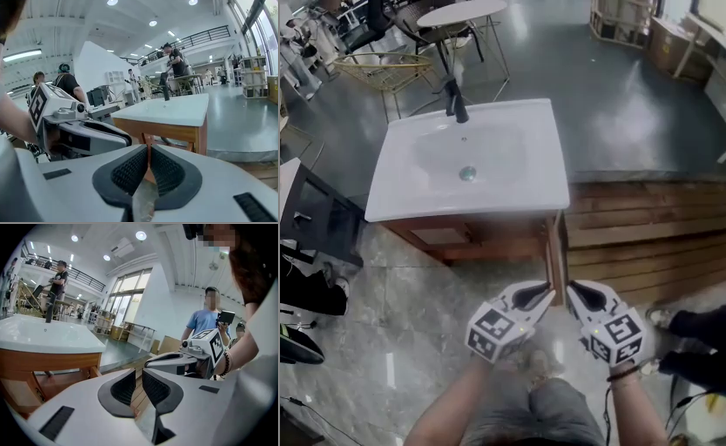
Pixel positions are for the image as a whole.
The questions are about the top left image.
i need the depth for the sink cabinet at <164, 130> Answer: 0.360m, roughly.
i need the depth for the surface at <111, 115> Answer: 0.684m, roughly.
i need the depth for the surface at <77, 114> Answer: 0.146m, roughly.
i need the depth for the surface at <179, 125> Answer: 0.300m, roughly.
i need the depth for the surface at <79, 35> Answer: 1.590m, roughly.
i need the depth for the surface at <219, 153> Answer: 0.522m, roughly.
